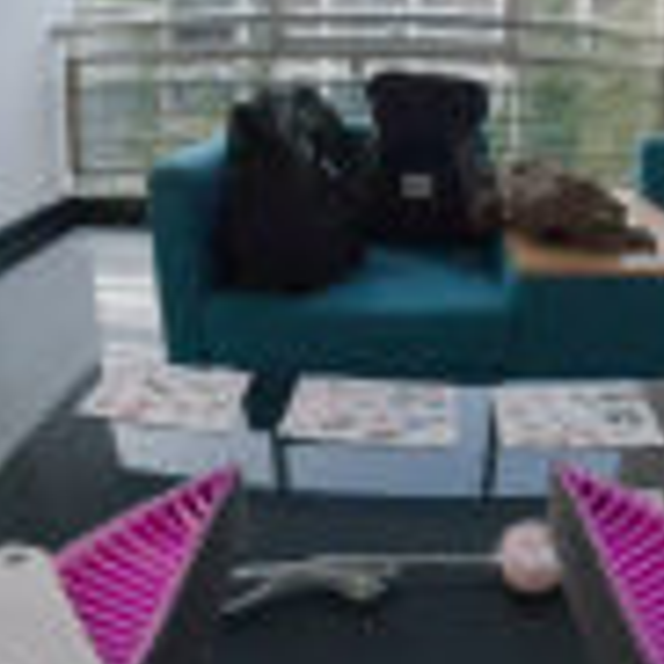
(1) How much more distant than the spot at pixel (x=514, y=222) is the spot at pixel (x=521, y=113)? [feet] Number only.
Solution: 5.6
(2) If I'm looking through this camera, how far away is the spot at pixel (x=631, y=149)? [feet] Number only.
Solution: 9.9
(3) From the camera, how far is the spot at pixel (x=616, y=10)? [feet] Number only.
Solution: 9.0
